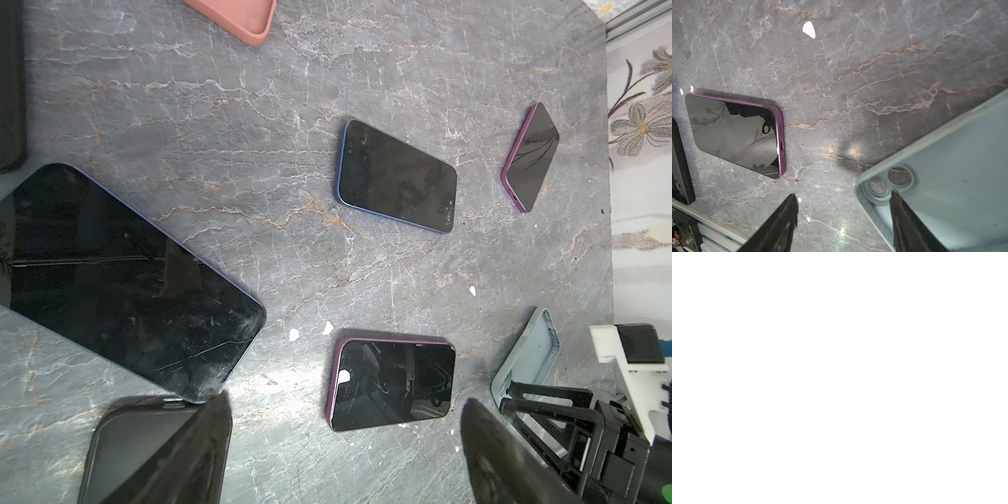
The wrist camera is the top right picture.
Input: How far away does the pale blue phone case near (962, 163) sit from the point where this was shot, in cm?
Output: about 8.3cm
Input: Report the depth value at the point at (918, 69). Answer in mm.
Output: about 81mm
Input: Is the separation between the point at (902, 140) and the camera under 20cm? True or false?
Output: true
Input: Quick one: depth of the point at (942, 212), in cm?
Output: about 9.4cm
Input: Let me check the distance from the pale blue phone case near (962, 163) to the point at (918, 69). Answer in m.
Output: about 0.058m
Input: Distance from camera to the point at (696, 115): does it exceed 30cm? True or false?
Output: false
